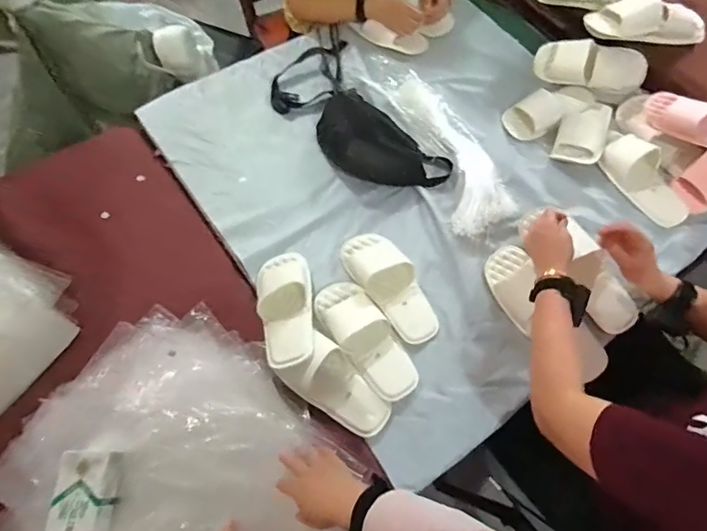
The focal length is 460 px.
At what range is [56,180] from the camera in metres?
0.933

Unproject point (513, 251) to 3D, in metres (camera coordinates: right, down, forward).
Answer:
(0.299, -0.026, 0.829)

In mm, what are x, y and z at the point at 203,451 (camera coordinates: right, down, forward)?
(-208, 264, 675)

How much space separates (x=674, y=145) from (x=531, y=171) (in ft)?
0.955

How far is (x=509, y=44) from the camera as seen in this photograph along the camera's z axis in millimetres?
1075

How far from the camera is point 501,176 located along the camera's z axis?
2.957 feet

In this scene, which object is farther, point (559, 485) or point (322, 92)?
point (322, 92)

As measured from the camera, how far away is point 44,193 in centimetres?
91.5

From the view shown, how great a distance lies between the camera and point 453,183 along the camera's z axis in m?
0.917

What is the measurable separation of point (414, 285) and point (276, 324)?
0.806 ft

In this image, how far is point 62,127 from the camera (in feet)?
4.711

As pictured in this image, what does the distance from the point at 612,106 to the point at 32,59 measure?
142.8 centimetres

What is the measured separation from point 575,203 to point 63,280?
3.100 feet

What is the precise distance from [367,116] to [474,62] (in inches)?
13.00

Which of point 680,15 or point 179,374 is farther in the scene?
point 680,15

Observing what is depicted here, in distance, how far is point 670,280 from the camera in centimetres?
70.6

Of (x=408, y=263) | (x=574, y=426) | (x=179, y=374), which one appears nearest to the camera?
(x=574, y=426)

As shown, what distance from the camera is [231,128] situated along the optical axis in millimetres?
983

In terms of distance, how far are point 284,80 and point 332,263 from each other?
18.19 inches

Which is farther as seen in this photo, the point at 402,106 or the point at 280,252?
the point at 402,106

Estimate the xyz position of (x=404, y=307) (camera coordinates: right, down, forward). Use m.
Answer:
(0.091, 0.074, 0.797)

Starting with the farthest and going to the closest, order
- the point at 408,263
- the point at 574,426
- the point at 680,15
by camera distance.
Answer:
1. the point at 680,15
2. the point at 408,263
3. the point at 574,426

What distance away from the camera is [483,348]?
2.515ft
